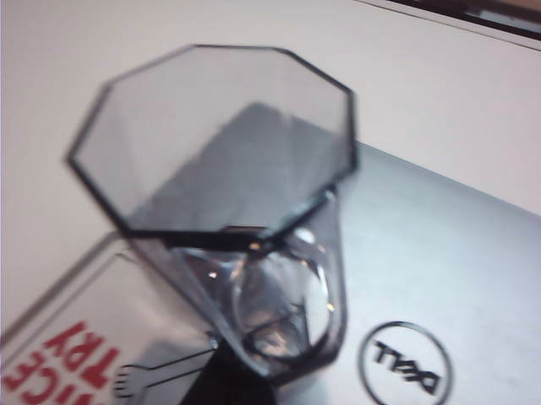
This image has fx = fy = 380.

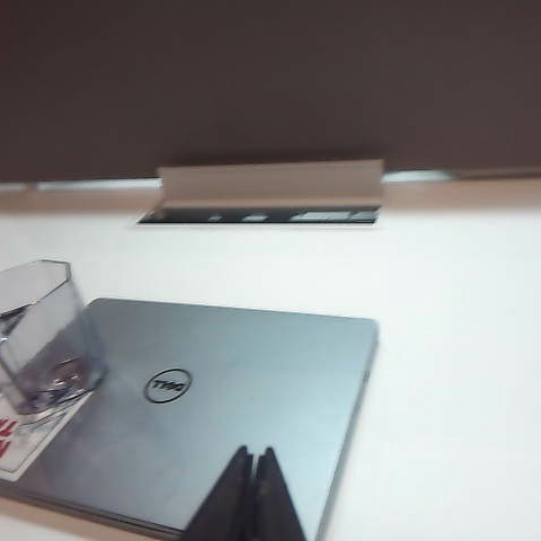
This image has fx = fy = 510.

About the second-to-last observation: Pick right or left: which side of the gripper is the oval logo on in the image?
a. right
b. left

a. right

